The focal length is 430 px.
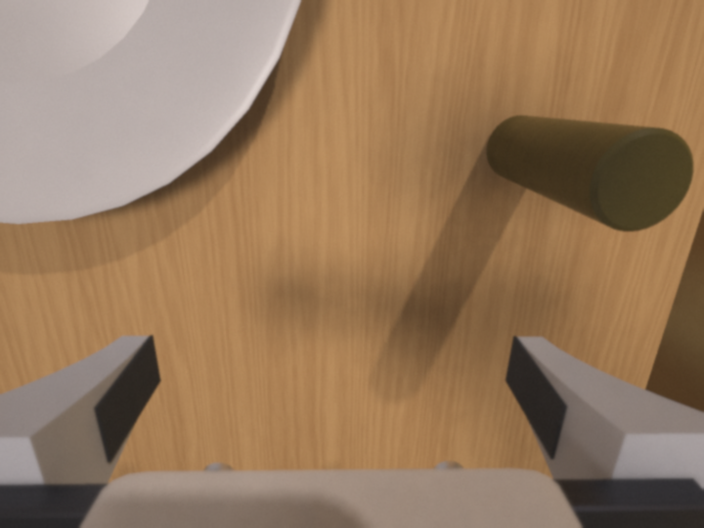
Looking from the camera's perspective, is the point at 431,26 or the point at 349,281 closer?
the point at 431,26

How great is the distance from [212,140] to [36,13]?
0.075 meters

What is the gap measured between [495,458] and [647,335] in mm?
101

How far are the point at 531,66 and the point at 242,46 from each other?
4.28 inches

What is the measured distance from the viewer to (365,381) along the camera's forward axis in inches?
8.52

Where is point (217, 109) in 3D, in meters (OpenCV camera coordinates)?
(-0.047, -0.054, 0.150)

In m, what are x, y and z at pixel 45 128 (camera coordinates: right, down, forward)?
(-0.113, -0.050, 0.158)

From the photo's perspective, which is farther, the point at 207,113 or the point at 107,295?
the point at 107,295

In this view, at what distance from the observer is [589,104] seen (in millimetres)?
173

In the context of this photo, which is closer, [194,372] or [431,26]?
[431,26]

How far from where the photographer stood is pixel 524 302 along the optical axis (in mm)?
204

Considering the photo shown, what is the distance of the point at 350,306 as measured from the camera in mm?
201

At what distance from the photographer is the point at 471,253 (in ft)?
0.636

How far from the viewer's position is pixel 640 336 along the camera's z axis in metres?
0.214

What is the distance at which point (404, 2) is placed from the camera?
0.516 ft

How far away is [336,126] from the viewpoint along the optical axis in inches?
6.77

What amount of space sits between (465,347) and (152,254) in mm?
152
